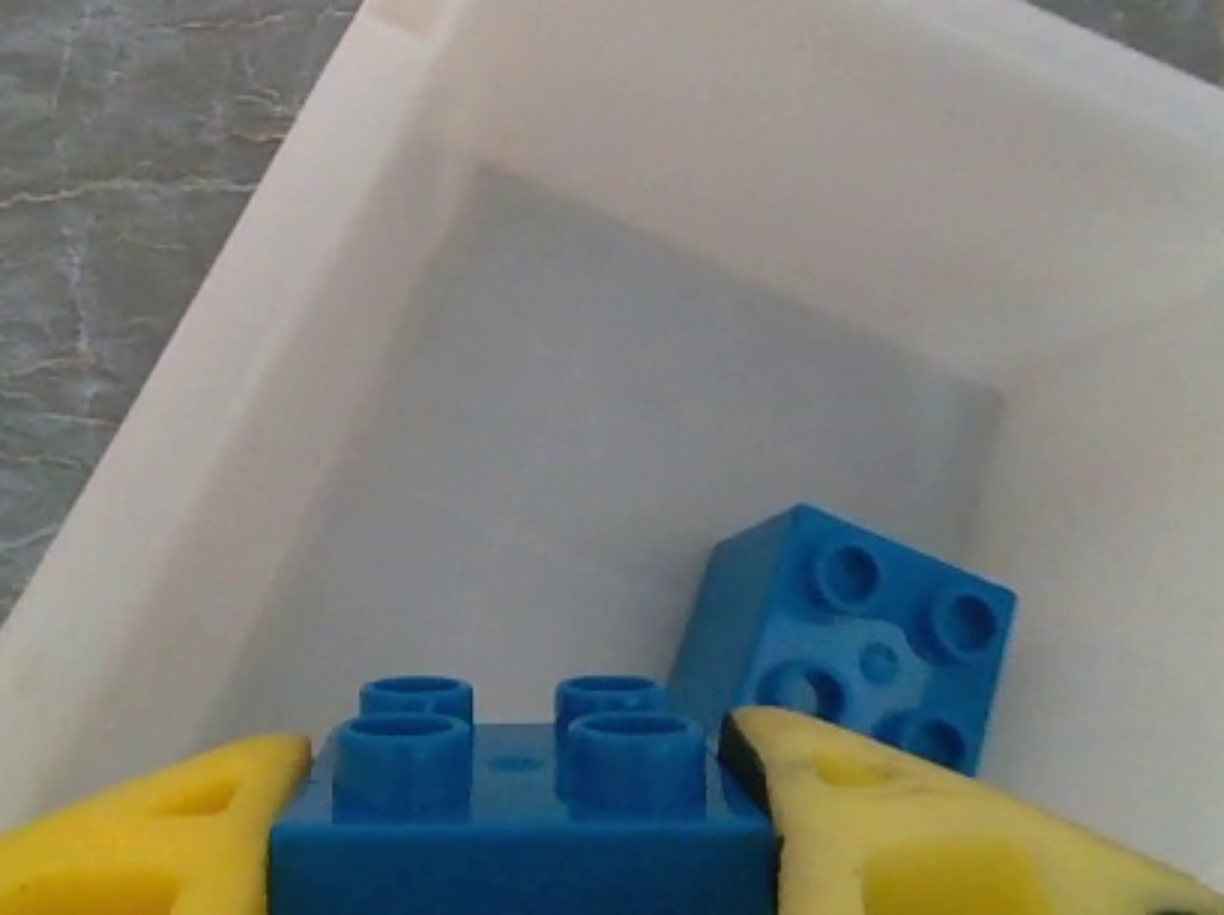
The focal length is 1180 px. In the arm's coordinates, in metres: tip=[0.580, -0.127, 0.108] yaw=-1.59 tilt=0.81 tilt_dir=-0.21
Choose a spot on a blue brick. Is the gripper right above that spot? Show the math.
Blue brick: pixel (522, 859)
Going straight down, the gripper lands at: (536, 784)
Gap right in the image ≈ -0.005 m
Gap up in the image ≈ -0.004 m
Image right, in the arm's axes = (cos(yaw), sin(yaw)) = (cos(-1.59), sin(-1.59)) = (-0.019, -1.000)
Image up, in the arm's axes = (-sin(yaw), cos(yaw)) = (1.000, -0.019)
Move = gap right × image right + gap up × image up = -0.005 × (-0.019, -1.000) + (-0.004) × (1.000, -0.019) = (-0.004, 0.005) m
Target = tip + move = (0.580, -0.127) + (-0.004, 0.005) = (0.576, -0.122) m
Length of the move = √((-0.004)² + 0.005²) = 0.006 m
Lined up (within 0.02 m)? 0.006 < 0.02, so yes
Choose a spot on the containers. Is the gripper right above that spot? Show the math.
Containers: pixel (363, 106)
Going straight down, the gripper lands at: (536, 784)
Gap right in the image ≈ -0.015 m
Gap up in the image ≈ 0.065 m
Image right, in the arm's axes = (cos(yaw), sin(yaw)) = (cos(-1.59), sin(-1.59)) = (-0.019, -1.000)
Image up, in the arm's axes = (-sin(yaw), cos(yaw)) = (1.000, -0.019)
Move = gap right × image right + gap up × image up = -0.015 × (-0.019, -1.000) + 0.065 × (1.000, -0.019) = (0.065, 0.014) m
Target = tip + move = (0.580, -0.127) + (0.065, 0.014) = (0.645, -0.113) m
Length of the move = √(0.065² + 0.014²) = 0.066 m
Lined up (within 0.02 m)? 0.066 ≥ 0.02, so no
